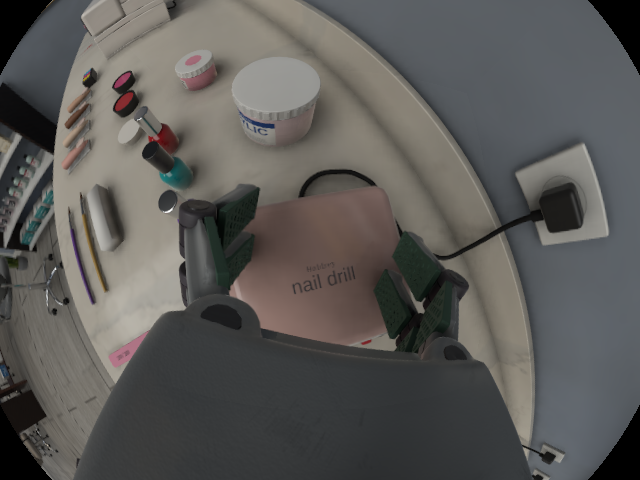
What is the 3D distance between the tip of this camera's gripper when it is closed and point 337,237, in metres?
0.03

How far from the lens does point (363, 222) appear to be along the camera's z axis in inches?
6.18

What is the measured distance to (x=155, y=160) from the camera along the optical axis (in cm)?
14.8

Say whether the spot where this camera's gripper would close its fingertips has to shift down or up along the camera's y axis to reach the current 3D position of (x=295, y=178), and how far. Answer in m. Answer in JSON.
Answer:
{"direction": "up", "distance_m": 0.077}

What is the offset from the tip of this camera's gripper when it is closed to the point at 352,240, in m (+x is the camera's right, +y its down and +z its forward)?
(0.021, -0.006, 0.025)

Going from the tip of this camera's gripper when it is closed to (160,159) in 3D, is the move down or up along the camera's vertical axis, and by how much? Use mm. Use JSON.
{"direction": "up", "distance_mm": 81}

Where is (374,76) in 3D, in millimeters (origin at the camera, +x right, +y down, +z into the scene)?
(69, -207, 214)

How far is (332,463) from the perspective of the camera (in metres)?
0.02

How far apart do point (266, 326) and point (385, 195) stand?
0.13 meters

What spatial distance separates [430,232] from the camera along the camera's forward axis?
0.26 m

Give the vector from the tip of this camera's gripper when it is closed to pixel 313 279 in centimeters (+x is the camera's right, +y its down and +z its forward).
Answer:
(-0.7, 2.0, 1.7)

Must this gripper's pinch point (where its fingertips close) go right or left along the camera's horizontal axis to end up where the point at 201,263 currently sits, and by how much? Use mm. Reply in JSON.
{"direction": "left", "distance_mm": 35}

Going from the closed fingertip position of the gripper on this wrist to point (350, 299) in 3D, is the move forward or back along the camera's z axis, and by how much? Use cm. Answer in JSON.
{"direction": "forward", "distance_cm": 2.0}

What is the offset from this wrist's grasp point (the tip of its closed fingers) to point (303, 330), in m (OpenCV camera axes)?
(-0.014, 0.056, 0.013)

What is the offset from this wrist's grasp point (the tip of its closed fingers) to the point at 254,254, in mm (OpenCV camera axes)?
(-47, 3, 14)

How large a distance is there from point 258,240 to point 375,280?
88 millimetres

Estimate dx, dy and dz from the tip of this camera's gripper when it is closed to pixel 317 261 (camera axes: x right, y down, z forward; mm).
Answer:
(-4, 8, 20)

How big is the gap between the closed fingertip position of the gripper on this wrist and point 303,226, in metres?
0.03

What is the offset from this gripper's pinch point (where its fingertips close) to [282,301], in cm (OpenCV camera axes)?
(-2.8, 3.5, 1.3)

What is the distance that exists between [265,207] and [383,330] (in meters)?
0.13
